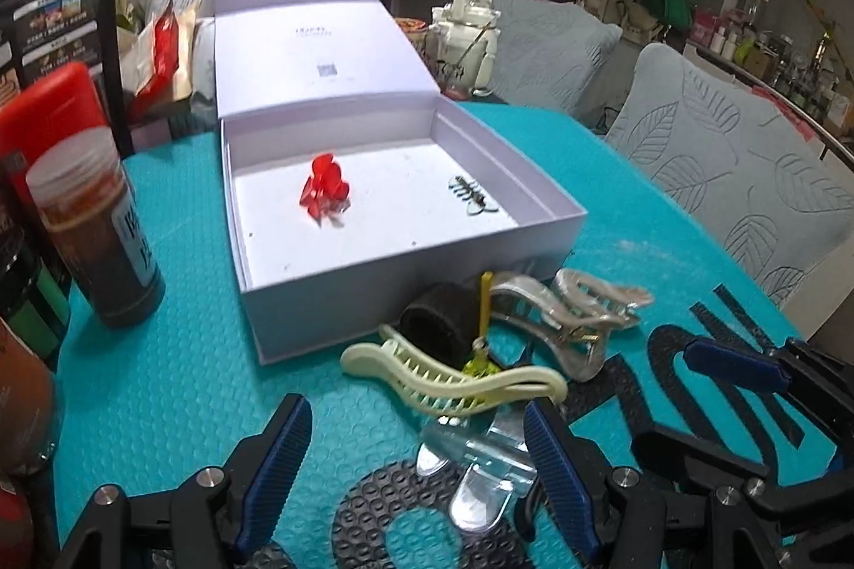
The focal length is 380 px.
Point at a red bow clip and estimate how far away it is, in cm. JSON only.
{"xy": [323, 193], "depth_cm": 27.9}
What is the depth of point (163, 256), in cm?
24.3
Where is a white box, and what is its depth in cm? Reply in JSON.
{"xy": [316, 70], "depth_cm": 32.3}
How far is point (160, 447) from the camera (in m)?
0.157
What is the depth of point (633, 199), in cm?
37.5
